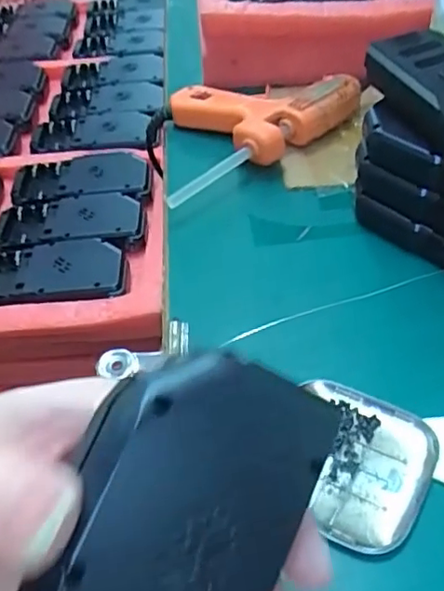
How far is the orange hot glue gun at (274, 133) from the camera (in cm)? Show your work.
Edges: (170, 194), (357, 109)
Physical size ≈ 15.0 cm
Apparent size = √((357 − 170)² + (194 − 109)²) = 205 px
Focal length ≈ 590 px
Depth = focal length × physical size / apparent size = 590 × 15.0 / 205 = 43.2 cm
